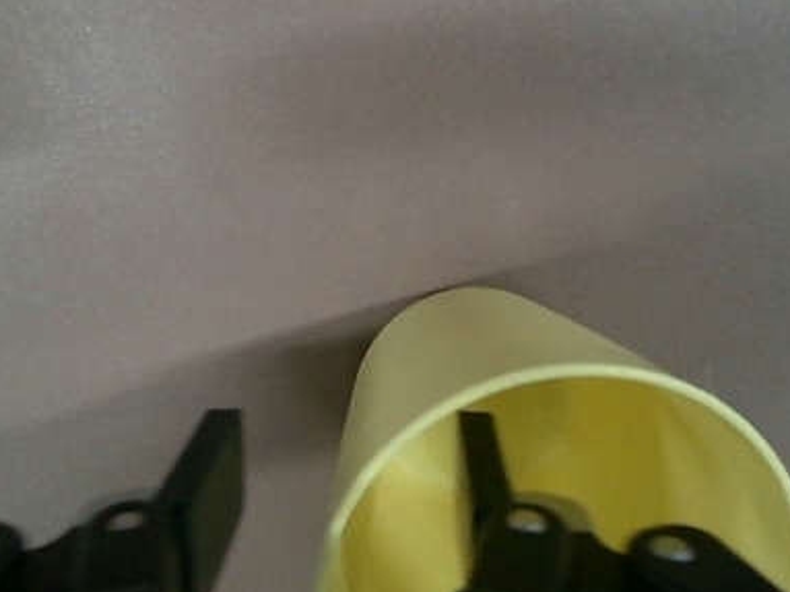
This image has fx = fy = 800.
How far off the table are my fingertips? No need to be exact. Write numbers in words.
Three centimetres

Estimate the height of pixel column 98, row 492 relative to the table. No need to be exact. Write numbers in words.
Zero centimetres

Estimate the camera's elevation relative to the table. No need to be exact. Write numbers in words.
Nineteen centimetres

